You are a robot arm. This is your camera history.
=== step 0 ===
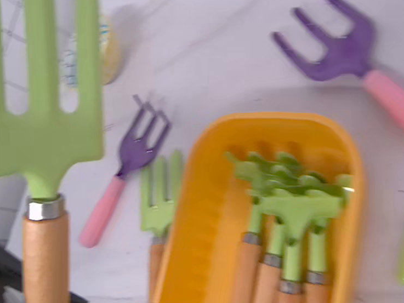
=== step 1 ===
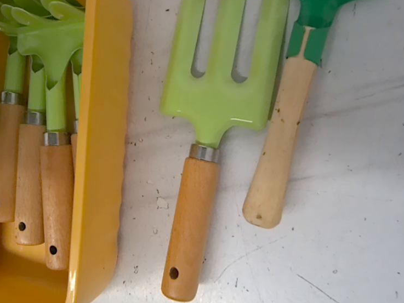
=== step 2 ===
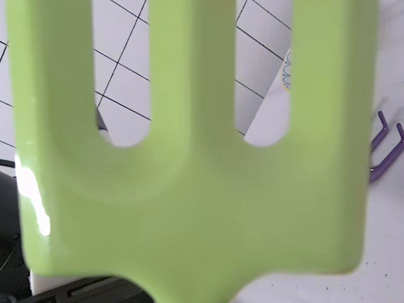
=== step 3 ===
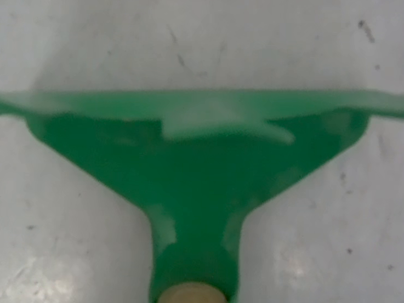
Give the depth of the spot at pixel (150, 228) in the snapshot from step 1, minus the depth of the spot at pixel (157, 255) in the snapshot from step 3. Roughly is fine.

17 centimeters.

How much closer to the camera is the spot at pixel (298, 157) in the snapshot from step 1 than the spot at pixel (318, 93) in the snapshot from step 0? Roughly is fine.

15 centimeters.

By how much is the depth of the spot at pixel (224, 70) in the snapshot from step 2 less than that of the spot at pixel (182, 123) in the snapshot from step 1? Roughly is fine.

18 centimeters.

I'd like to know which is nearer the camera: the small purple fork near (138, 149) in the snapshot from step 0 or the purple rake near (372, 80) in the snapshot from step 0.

The purple rake.

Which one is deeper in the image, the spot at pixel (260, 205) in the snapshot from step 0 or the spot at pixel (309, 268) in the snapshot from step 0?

The spot at pixel (260, 205) in the snapshot from step 0.

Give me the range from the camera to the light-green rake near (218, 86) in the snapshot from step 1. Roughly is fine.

~22 centimeters.

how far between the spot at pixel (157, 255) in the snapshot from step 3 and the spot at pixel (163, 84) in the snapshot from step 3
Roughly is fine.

~3 centimeters.

